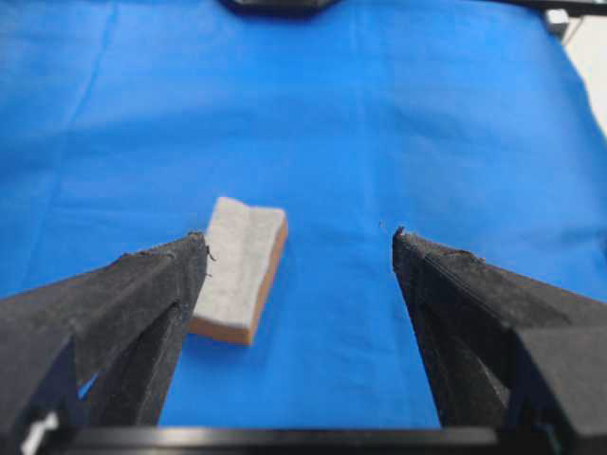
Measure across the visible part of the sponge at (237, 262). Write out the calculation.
Physical size: about 10.3 cm
Edge pixels: (216, 339), (253, 207)
Size in pixels = sqrt((253 - 216)^2 + (339 - 207)^2) = 137 px
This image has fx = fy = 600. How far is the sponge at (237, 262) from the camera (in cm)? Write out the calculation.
Depth = focal length * physical size / size in pixels = 600 * 10.3 / 137 = 45.1 cm
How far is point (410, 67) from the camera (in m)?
0.635
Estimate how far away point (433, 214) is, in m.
0.503
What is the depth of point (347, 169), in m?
0.533
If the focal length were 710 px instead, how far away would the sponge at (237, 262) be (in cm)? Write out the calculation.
Depth = focal length * physical size / size in pixels = 710 * 10.3 / 137 = 53.4 cm
